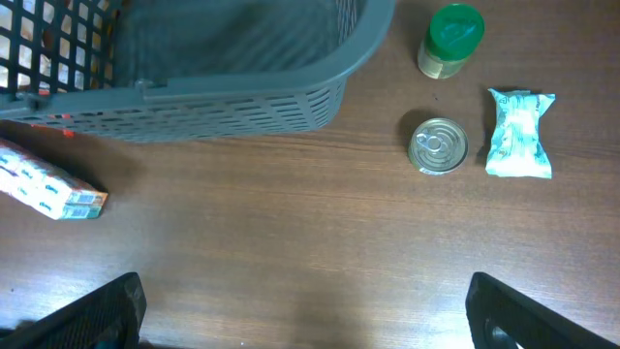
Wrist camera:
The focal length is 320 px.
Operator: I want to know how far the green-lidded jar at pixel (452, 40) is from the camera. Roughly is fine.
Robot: The depth is 391 millimeters.
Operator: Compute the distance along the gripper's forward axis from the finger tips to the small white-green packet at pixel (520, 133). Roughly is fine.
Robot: Something like 333 millimeters.
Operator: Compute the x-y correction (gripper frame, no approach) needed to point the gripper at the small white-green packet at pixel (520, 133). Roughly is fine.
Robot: It's 284 millimeters right and 53 millimeters down.
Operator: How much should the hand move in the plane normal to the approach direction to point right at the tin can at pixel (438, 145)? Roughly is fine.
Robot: The gripper should go 178 millimeters right and 73 millimeters down.
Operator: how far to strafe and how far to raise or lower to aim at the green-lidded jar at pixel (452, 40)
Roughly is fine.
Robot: Correction is 180 millimeters right and 61 millimeters up.
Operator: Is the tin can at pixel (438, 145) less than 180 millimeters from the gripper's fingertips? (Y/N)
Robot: N.
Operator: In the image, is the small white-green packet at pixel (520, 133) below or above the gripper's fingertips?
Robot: The small white-green packet at pixel (520, 133) appears above the gripper's fingertips in the image.
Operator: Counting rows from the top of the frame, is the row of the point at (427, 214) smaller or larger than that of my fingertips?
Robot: The row number is smaller for the point at (427, 214).
